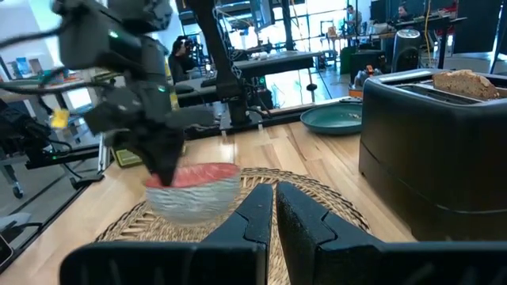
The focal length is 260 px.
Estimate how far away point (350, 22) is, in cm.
453.9
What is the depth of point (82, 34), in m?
0.27
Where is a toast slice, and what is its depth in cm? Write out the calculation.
Pixel: (468, 79)
Edge pixels: (433, 75), (497, 89)
Apparent size = √((497 - 433)² + (89 - 75)²) = 66 px
Physical size ≈ 7.5 cm
Depth = focal length × physical size / apparent size = 260 × 7.5 / 66 = 29.5 cm
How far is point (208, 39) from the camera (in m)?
0.62
